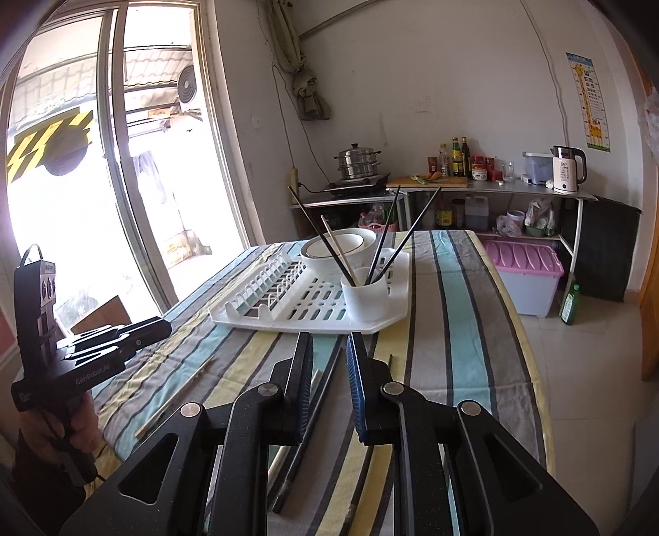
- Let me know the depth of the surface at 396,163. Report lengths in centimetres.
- 158.7 centimetres
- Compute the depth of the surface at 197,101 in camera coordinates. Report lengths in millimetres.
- 1776 millimetres
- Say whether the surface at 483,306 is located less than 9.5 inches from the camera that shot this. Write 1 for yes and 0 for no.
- 0
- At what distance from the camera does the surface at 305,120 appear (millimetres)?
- 1670 millimetres
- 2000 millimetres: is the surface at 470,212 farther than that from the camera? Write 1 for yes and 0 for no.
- 0
